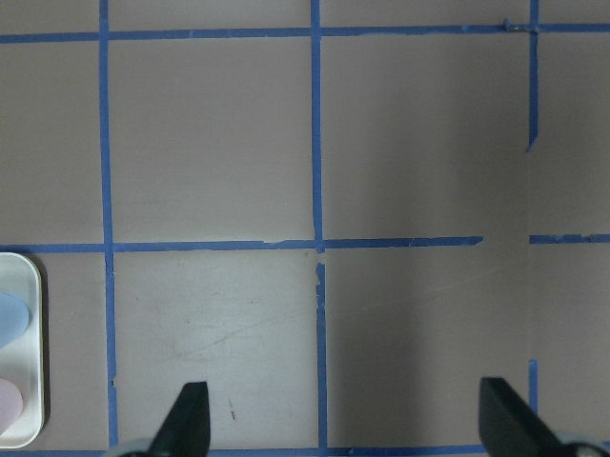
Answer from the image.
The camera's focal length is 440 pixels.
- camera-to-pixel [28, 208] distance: 505 mm
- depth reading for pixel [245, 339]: 507 mm
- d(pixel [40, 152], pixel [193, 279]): 227 mm
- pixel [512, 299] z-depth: 505 mm
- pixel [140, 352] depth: 508 mm
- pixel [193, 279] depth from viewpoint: 506 mm
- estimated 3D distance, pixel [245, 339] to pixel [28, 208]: 290 mm
